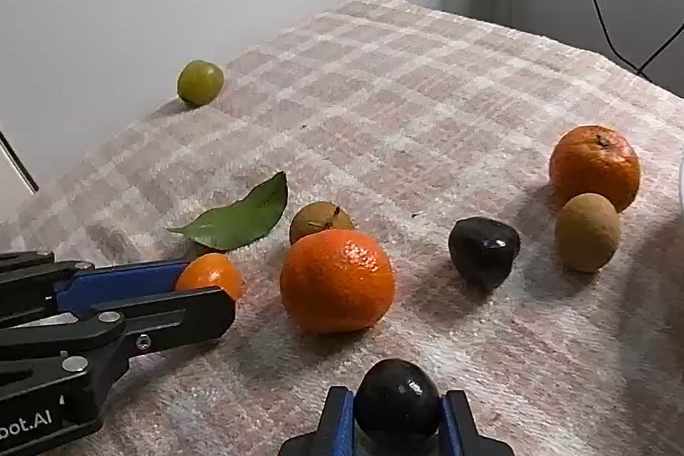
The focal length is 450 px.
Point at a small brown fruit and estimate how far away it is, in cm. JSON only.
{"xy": [588, 228], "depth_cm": 14.7}
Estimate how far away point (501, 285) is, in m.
0.16
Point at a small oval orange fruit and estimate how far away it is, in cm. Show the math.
Pixel: (337, 284)
Edge pixels: (280, 281), (394, 281)
Apparent size = 394 - 280 = 114 px
True size ~ 3.7 cm
Depth = focal length * true size / apparent size = 450 * 3.7 / 114 = 14.6 cm
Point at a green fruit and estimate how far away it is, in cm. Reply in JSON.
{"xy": [200, 81], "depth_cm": 26.5}
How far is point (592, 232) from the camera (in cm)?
14.7
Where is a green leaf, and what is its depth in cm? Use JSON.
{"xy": [232, 225], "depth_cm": 19.0}
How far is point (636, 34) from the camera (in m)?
0.42
